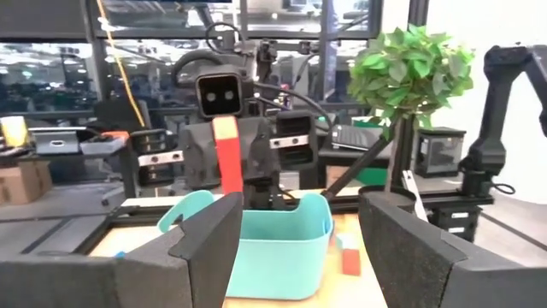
<question>how much to nudge the hand left or right for the red bar near (227, 158)
(in metres)</question>
<answer>0.05 m left</answer>
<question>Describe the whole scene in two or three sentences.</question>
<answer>Two dark gripper fingers reach in from the bottom of the view toward a tabletop with a few items on it. Behind the table is black robotic equipment, along with a leafy green plant. The background is a bright indoor space with large dark-framed windows or glass panels.</answer>
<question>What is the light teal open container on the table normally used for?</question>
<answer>It is normally used for holding or storing things.</answer>
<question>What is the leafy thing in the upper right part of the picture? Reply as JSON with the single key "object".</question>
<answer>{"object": "green plant"}</answer>
<question>Project the fingertip-to-red bar near (227, 158) vector onto the approach axis: how long is it? (in metres)</question>
<answer>about 0.09 m</answer>
